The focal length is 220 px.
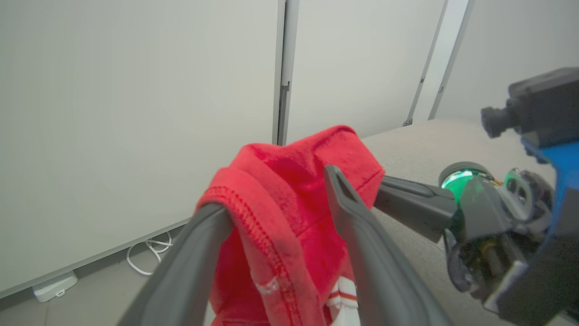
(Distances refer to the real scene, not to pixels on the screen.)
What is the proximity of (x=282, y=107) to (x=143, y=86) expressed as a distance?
0.431 meters

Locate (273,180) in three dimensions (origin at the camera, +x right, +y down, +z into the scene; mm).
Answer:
(-8, 12, 110)

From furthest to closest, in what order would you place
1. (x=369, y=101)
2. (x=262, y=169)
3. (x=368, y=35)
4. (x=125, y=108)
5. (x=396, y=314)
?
(x=369, y=101)
(x=368, y=35)
(x=125, y=108)
(x=262, y=169)
(x=396, y=314)

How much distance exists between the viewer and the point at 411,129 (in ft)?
2.700

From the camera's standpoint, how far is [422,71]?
4.295 feet

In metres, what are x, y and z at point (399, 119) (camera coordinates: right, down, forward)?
(0.709, -0.238, 1.411)

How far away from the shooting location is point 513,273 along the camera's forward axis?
0.087 meters

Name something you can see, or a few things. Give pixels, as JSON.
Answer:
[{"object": "cloth", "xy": [280, 218]}]

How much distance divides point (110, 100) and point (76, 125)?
3.41 inches

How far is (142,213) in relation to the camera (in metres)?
0.630

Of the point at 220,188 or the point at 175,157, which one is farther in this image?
the point at 175,157

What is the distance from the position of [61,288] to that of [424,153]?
1.073 meters

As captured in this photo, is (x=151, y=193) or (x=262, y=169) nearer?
(x=262, y=169)

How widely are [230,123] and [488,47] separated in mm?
1309

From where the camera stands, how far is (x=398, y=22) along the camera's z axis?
0.978m

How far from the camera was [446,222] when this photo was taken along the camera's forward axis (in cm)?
12.3

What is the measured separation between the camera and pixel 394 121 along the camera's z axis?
1.370 metres

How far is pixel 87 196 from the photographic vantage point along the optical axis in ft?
1.717
